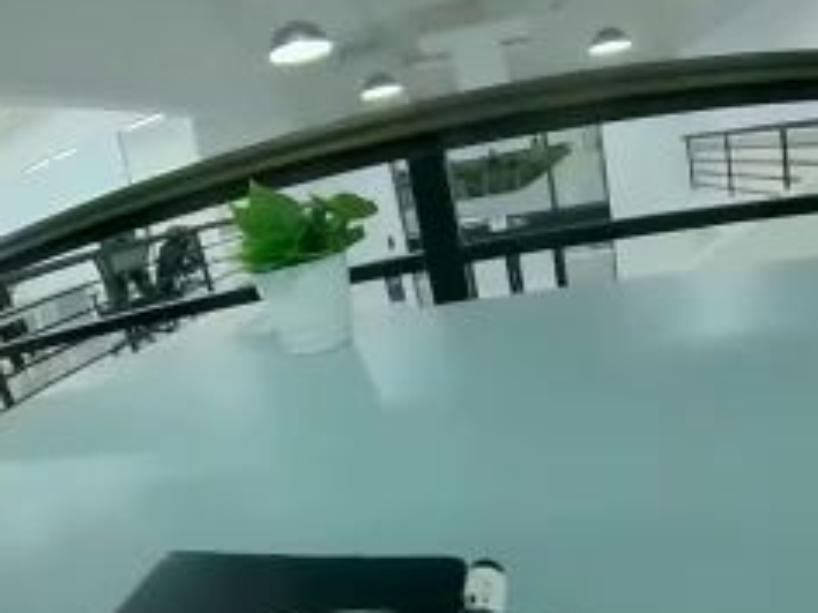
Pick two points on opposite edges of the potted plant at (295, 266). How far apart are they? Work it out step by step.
Actual size ≈ 15.6 cm
Endpoints: (285, 347), (304, 202)
Size in the image = √((304 − 285)² + (347 − 202)²) = 146 px
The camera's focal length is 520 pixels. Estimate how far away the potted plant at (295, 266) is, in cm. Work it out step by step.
Distance = focal length × actual size / size in the image = 520 × 15.6 / 146 = 55.6 cm
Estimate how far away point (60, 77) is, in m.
2.931
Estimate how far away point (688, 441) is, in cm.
26.9
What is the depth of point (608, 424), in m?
0.305
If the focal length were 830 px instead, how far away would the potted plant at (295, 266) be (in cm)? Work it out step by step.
Distance = focal length × actual size / size in the image = 830 × 15.6 / 146 = 88.7 cm
